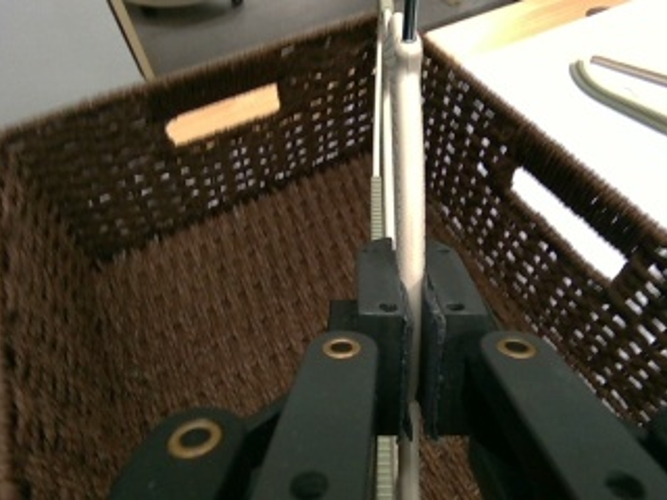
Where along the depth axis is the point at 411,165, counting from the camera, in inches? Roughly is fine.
It's 3 inches away.
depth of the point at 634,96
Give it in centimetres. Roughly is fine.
Looks like 43 centimetres.
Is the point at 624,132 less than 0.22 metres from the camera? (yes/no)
No
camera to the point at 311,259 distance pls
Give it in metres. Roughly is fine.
0.33 metres from the camera.
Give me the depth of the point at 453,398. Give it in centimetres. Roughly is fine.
Maybe 8 centimetres.
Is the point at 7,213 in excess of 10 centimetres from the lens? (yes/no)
Yes
